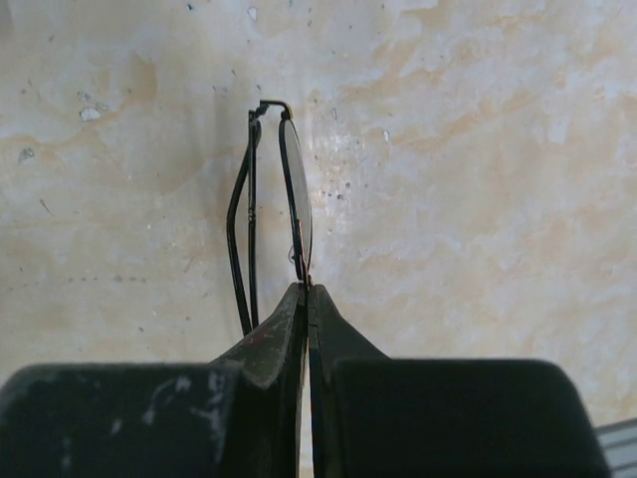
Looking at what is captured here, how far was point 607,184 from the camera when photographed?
0.24 m

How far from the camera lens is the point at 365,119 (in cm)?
19.6

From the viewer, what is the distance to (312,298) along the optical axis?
0.420 feet

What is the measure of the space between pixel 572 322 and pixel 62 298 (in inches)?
12.62

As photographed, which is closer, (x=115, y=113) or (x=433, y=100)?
(x=115, y=113)

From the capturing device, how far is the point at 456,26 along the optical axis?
191 millimetres

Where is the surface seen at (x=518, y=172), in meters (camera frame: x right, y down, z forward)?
(0.116, -0.040, 0.225)

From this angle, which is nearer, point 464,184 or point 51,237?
point 51,237

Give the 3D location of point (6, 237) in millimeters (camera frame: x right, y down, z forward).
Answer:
(-144, -2, 178)

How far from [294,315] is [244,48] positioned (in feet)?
0.42

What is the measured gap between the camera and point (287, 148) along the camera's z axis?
192 mm

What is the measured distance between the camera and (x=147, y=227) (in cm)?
19.1

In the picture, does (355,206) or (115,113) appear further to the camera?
(355,206)

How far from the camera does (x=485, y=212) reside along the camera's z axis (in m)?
0.23

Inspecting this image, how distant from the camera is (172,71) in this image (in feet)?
0.56

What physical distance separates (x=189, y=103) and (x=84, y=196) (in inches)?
2.59

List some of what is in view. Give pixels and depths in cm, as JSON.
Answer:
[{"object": "sunglasses", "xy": [299, 199], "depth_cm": 20.1}]

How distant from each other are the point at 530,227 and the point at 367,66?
0.463 feet
